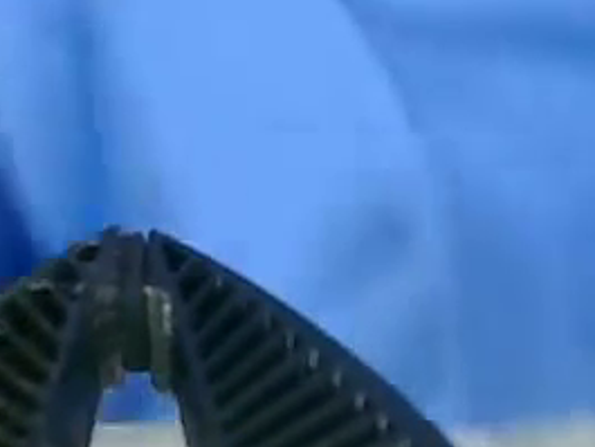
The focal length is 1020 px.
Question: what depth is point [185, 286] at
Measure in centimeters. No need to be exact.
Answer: 12

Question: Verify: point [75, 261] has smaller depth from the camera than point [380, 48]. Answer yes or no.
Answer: Yes.

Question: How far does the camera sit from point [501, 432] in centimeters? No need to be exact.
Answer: 23

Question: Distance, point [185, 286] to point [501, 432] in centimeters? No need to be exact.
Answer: 12

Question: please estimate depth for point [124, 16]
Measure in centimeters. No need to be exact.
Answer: 17

